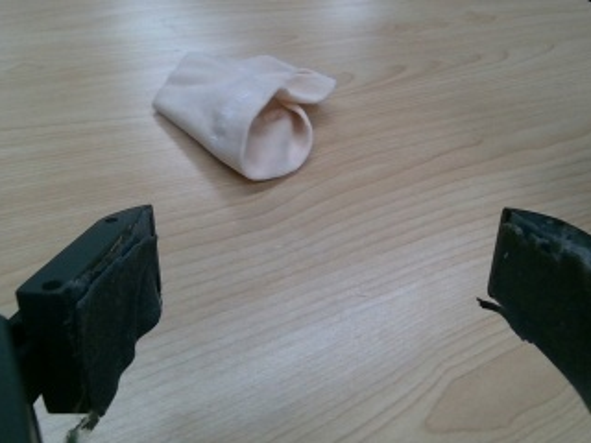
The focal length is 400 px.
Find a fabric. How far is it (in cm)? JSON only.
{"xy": [231, 100], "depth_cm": 21.8}
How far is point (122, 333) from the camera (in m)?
0.08
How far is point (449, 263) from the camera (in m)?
0.20
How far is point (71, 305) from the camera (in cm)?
6.2
